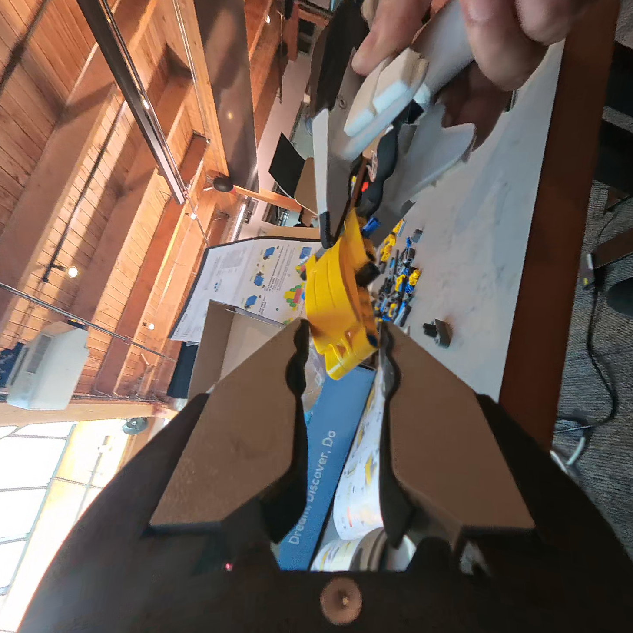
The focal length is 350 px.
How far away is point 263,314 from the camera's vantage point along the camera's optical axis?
2.630 ft

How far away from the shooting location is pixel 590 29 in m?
0.220

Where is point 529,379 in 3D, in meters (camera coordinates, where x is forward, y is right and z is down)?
(0.158, 0.104, 0.032)

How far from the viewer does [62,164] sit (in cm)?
365.2

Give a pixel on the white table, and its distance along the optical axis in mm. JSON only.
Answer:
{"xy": [488, 256], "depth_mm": 218}

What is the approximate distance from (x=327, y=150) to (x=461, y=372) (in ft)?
0.456

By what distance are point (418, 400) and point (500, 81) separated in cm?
17.0

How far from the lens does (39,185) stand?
11.715 ft

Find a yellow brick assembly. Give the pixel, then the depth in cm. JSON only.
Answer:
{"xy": [337, 301], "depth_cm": 14.6}

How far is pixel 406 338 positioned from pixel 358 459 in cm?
24.6

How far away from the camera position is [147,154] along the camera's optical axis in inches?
203.63

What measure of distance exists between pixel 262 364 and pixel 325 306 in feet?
0.170

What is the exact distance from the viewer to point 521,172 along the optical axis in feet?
0.699

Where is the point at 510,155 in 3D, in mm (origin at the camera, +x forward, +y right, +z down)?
(238, 132, -105)

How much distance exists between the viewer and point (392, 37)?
0.555 feet

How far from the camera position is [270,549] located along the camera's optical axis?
56mm

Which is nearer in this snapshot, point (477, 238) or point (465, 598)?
point (465, 598)
